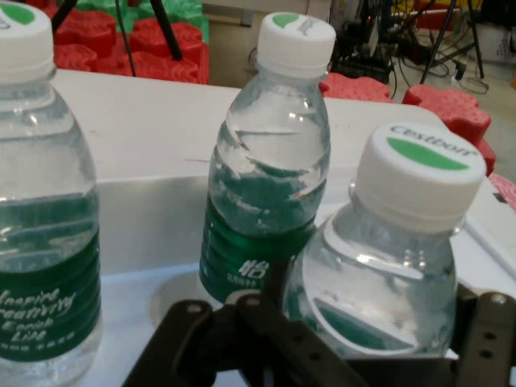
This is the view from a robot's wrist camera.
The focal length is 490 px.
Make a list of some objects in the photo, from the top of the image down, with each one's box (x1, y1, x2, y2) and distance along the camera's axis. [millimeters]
- black tripod: [420, 0, 485, 84]; 2170 mm
- black tripod: [52, 0, 182, 60]; 697 mm
- red plastic block: [44, 6, 116, 57]; 788 mm
- red plastic block: [129, 19, 203, 63]; 796 mm
- red plastic block: [54, 44, 98, 72]; 705 mm
- red plastic block: [198, 44, 210, 85]; 814 mm
- red plastic block: [114, 52, 198, 83]; 714 mm
- red plastic block: [319, 73, 393, 103]; 749 mm
- red plastic block: [402, 85, 491, 144]; 743 mm
- red plastic block: [476, 139, 496, 177]; 747 mm

